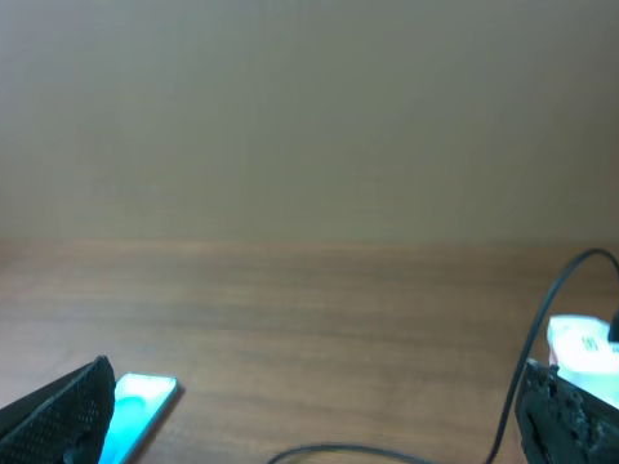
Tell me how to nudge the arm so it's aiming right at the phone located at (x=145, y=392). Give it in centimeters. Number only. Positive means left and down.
(+17.0, +24.2)
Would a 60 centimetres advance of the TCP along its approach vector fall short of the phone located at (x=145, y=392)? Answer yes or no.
no
